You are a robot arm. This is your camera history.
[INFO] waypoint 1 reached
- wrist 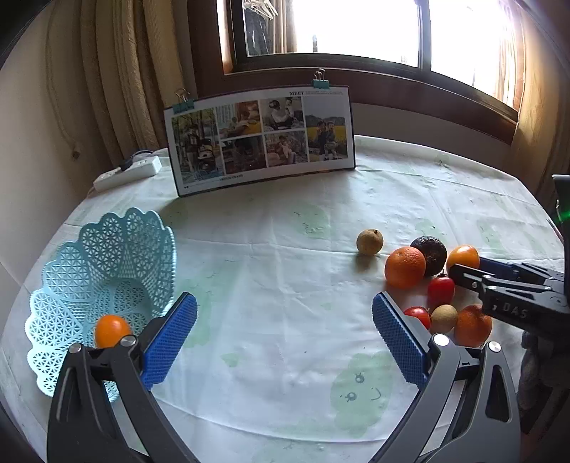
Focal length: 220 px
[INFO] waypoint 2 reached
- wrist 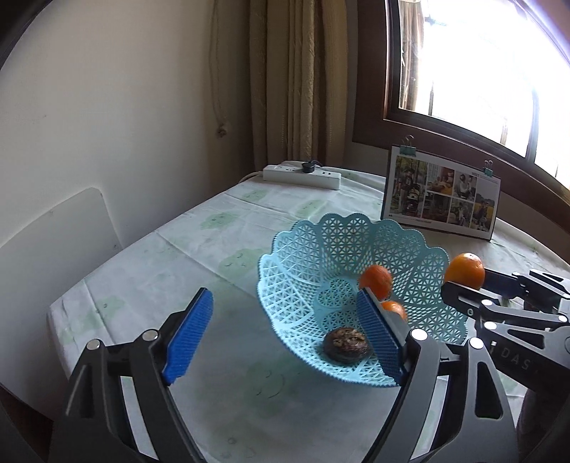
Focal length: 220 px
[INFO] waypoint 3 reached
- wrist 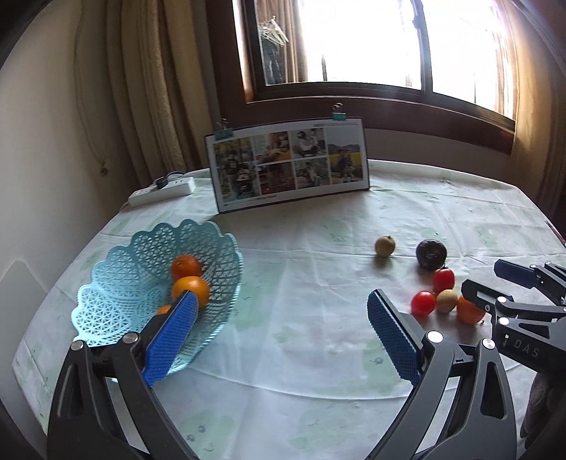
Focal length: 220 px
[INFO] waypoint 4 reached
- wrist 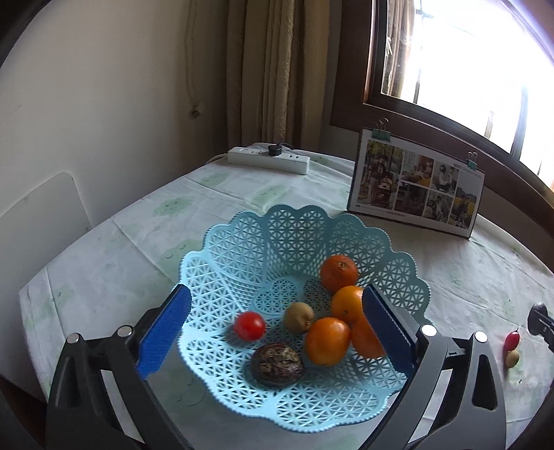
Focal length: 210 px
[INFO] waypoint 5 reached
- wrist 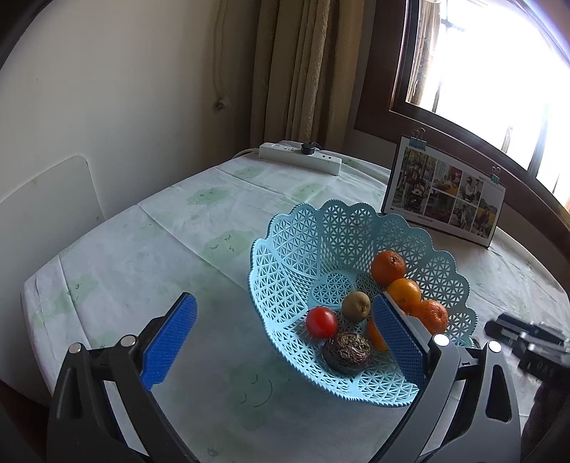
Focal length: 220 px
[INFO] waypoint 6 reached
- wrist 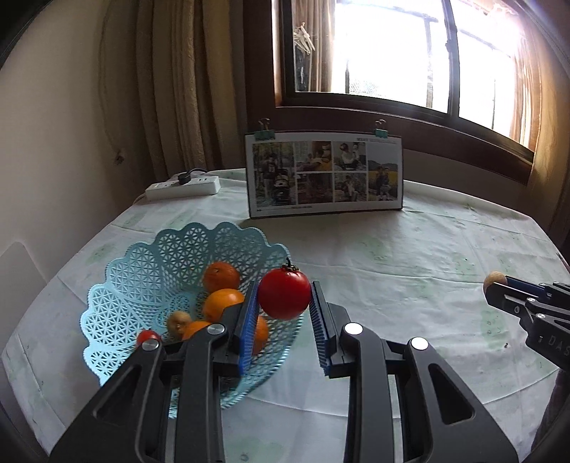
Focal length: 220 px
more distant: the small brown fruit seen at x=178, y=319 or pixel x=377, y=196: pixel x=377, y=196
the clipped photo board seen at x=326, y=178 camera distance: 14.1 inches
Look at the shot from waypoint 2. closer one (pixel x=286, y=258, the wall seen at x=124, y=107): pixel x=286, y=258
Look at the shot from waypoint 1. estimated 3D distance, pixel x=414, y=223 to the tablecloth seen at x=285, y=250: 6.6 inches
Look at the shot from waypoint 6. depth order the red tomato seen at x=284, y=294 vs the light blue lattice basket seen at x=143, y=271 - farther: the light blue lattice basket
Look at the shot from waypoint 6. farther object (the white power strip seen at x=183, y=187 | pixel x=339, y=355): the white power strip seen at x=183, y=187
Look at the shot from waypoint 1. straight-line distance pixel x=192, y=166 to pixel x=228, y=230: 5.1 inches
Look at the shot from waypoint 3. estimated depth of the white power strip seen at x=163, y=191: 18.1 inches
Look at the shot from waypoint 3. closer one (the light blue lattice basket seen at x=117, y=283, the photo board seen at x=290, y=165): the light blue lattice basket
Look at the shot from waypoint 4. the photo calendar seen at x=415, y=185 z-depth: 11.9 inches
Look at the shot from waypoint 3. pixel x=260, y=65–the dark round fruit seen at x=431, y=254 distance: 35.0 inches
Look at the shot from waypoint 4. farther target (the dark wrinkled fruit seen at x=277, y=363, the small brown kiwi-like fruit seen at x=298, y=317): the small brown kiwi-like fruit
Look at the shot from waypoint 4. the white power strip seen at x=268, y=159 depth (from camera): 17.6 inches
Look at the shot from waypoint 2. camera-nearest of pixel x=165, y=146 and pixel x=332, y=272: pixel x=332, y=272
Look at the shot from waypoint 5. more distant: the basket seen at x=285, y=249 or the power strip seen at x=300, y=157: the power strip
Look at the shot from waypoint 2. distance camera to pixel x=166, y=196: 24.5 inches
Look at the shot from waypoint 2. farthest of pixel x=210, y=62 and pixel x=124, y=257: pixel x=210, y=62
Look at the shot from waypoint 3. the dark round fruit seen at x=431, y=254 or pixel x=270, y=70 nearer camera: the dark round fruit seen at x=431, y=254
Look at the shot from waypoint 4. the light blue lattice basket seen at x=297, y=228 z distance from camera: 9.5 inches
